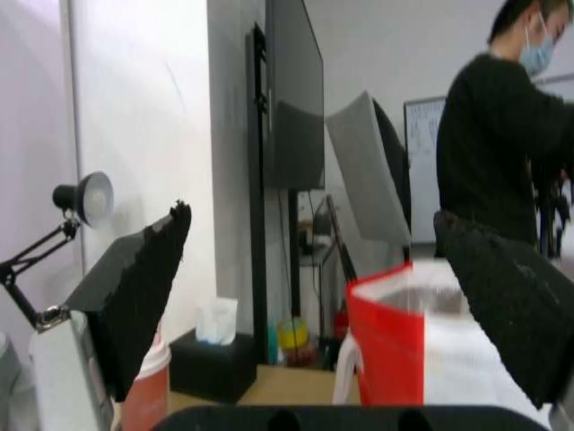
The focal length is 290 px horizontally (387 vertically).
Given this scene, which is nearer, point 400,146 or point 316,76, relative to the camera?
point 316,76

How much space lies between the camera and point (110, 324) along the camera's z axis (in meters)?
0.072

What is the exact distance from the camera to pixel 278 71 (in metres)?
0.948

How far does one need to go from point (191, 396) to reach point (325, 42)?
3.128m

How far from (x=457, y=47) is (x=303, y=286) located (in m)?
2.413

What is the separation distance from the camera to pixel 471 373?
22.9 centimetres

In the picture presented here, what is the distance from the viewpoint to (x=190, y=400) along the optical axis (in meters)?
0.738

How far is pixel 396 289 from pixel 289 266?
3.668 ft

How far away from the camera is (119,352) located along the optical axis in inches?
2.93

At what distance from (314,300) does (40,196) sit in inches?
60.46

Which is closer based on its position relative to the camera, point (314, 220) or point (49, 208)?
point (49, 208)

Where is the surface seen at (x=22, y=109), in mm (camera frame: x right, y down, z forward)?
(-986, -294, 1073)

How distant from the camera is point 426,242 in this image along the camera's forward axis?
9.089 feet

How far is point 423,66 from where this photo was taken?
293.6 centimetres

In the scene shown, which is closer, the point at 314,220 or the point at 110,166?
the point at 110,166

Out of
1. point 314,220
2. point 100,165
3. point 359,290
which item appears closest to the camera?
point 359,290

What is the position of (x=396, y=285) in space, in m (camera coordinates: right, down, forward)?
(0.167, 0.082, 0.447)

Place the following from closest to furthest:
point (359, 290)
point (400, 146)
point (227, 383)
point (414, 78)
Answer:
point (359, 290) < point (227, 383) < point (400, 146) < point (414, 78)

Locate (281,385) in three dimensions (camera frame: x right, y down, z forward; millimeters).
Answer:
(-16, 346, 784)

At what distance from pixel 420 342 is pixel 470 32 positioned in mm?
3353

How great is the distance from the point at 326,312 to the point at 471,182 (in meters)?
1.608

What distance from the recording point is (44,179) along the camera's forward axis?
3.483 ft

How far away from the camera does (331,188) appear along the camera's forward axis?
3.185 metres
